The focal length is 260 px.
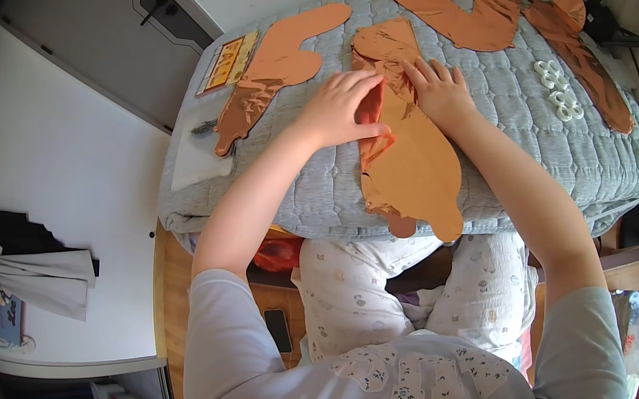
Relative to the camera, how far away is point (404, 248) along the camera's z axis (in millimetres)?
516

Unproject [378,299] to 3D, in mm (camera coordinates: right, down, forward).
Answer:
(124, 214, 503)

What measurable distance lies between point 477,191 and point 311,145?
0.800ft

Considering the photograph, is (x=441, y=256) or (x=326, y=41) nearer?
(x=326, y=41)

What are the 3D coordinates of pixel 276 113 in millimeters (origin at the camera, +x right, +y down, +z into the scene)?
(-83, -163, 463)

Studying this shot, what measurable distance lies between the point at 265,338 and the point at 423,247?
15.35 inches

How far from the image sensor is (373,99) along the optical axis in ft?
1.294

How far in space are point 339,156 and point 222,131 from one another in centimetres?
26.5

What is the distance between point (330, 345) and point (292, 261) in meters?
0.245

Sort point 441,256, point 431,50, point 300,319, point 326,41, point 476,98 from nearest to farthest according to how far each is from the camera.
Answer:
point 476,98 < point 431,50 < point 326,41 < point 300,319 < point 441,256

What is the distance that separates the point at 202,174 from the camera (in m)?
0.491

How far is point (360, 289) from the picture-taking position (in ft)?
1.605

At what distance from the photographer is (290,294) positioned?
2.325 ft

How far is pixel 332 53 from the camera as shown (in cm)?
45.6

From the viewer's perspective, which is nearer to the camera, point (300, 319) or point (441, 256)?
point (300, 319)

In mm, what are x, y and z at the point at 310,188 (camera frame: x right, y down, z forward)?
(-14, -17, 393)

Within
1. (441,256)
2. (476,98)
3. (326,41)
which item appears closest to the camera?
(476,98)

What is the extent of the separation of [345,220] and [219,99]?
414mm

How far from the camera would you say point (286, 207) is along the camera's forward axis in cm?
40.9

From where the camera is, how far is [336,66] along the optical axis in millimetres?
443

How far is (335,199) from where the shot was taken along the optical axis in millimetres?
380

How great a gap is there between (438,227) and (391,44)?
360mm

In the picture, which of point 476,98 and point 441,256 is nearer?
point 476,98
